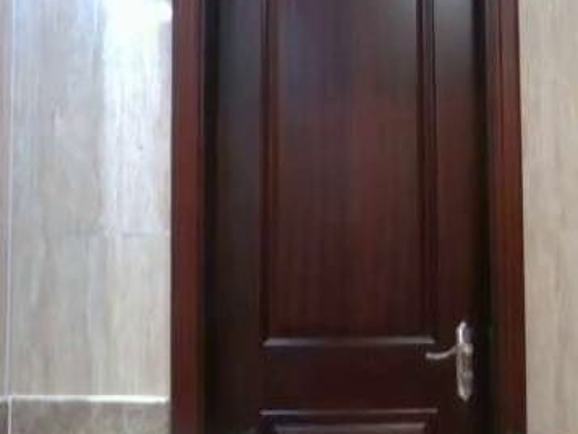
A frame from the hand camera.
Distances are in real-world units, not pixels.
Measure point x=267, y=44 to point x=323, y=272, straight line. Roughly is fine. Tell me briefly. They're about 0.5 meters apart.
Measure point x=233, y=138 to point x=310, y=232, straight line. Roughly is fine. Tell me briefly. They're about 0.3 meters apart.
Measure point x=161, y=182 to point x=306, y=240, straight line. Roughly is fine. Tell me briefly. They're about 0.4 meters apart.
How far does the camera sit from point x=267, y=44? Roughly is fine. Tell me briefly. I'd estimate 1.4 meters.
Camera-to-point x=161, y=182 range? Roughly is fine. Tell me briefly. Its depth is about 1.3 meters.
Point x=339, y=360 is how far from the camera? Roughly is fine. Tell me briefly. It's 1.3 meters away.
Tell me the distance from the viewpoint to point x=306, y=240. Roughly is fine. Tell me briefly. Approximately 1.3 meters.
